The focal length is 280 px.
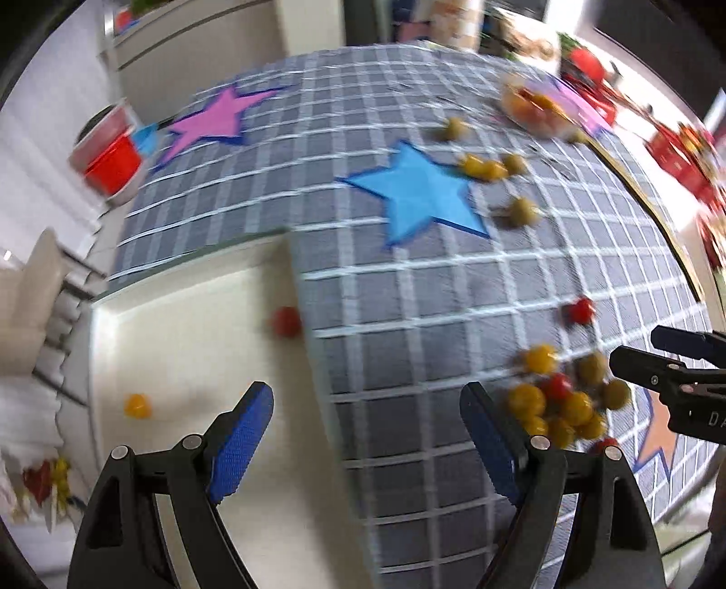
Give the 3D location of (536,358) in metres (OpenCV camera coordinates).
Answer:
(0.115, 0.033, 0.161)

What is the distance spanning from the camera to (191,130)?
28.9cm

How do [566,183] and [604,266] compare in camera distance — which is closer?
[604,266]

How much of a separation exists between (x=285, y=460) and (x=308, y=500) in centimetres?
3.1

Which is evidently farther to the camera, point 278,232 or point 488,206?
point 488,206

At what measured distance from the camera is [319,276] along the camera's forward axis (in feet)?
0.651

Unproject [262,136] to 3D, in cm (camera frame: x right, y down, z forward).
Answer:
(-11.9, -20.0, 26.2)

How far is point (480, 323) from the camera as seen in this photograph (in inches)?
7.16

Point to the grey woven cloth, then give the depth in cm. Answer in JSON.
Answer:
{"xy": [454, 295], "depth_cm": 18.9}

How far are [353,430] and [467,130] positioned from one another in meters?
0.313

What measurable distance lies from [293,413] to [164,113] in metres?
2.113

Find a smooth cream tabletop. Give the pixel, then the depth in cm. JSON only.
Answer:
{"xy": [191, 326], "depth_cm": 18.6}

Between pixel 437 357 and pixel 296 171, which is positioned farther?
pixel 296 171

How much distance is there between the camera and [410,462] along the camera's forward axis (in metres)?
0.155

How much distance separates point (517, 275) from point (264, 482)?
23.4cm

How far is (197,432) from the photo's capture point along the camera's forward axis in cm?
15.8

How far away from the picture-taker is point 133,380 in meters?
0.171

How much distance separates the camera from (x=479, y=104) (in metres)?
0.272

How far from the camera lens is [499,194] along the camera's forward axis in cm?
21.9
